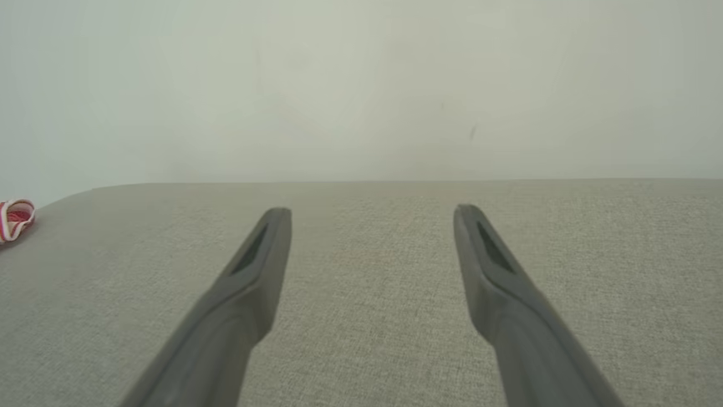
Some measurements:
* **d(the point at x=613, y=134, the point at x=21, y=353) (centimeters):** 54.3
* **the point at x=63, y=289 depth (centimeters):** 30.8
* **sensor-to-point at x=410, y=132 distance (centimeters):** 51.0
